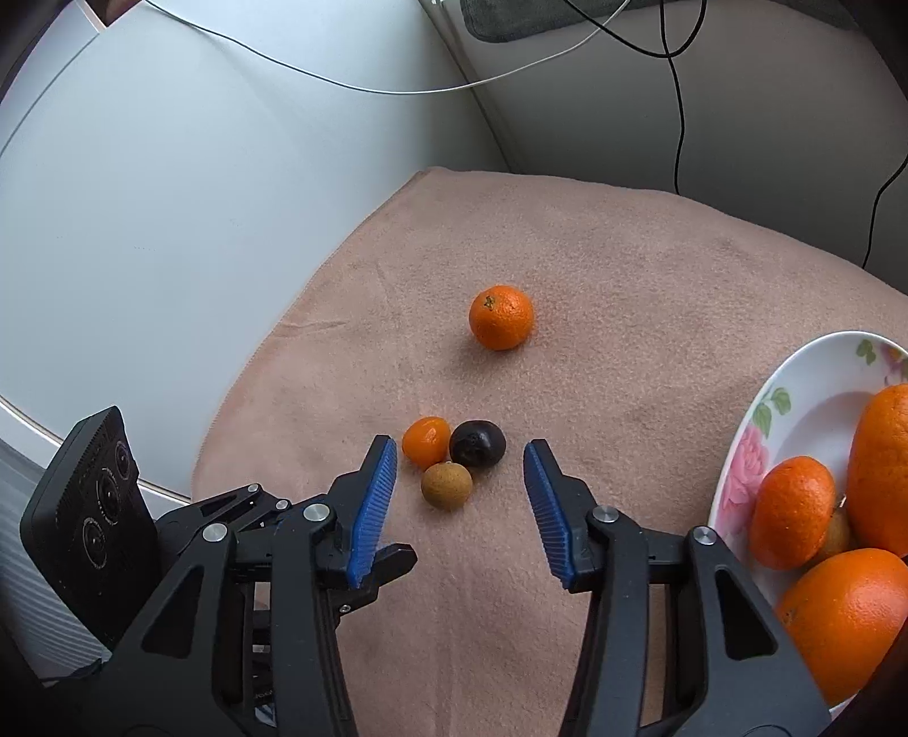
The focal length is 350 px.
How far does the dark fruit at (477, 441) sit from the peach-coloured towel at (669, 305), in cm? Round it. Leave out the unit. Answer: 13
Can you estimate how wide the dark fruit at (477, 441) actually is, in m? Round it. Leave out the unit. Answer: 0.03
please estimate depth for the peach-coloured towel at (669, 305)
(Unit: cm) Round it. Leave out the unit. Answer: 17
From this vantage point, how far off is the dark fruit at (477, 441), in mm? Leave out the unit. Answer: 162
